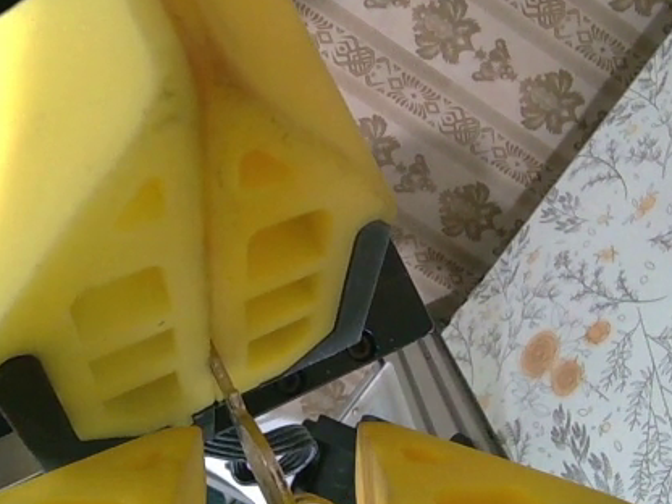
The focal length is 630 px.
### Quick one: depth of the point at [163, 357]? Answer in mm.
approximately 76 mm

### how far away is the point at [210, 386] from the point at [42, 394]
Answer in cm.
approximately 2.5 cm

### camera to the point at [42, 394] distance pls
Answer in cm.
approximately 6.7 cm

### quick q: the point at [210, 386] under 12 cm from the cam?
yes

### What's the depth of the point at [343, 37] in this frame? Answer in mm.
approximately 632 mm

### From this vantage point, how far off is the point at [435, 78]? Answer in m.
approximately 0.655 m

